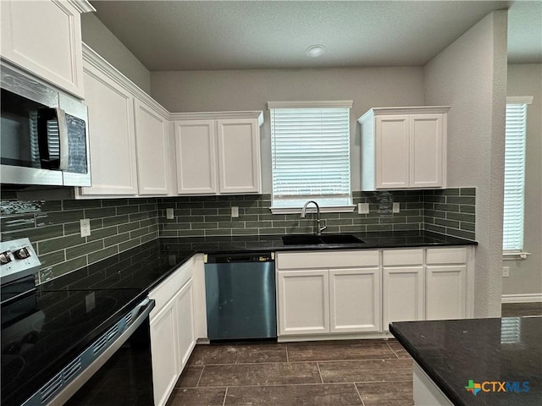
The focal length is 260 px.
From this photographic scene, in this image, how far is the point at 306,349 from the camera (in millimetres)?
2334

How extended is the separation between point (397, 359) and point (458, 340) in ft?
5.44

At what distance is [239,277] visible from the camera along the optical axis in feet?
7.69

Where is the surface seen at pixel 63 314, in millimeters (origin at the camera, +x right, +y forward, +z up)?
(-851, 1084, -456)

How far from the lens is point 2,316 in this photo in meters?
1.07

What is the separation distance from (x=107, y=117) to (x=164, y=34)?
109 centimetres

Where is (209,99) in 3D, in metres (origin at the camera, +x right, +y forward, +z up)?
(-0.67, 2.89, 1.13)

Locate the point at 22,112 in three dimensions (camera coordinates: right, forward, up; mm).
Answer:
(-863, 920, 313)

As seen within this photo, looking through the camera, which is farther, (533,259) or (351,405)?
(533,259)

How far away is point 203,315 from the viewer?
2361mm

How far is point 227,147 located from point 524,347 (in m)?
2.36

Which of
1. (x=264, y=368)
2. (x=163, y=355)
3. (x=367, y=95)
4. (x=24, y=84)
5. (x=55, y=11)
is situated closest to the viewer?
(x=24, y=84)

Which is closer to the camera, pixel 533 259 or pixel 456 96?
pixel 456 96

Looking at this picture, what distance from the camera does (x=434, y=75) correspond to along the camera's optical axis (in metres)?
2.76

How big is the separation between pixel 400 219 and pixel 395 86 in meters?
1.48

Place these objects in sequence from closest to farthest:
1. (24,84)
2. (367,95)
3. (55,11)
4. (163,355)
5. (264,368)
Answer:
(24,84) → (55,11) → (163,355) → (264,368) → (367,95)

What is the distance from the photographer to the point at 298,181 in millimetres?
2998

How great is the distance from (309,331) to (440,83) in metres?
2.74

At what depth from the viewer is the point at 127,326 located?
1115 mm

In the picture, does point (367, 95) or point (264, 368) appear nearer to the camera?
point (264, 368)

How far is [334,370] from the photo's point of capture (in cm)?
206

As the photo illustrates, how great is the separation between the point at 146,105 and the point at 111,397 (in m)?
1.91

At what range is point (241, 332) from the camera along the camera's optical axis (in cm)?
239
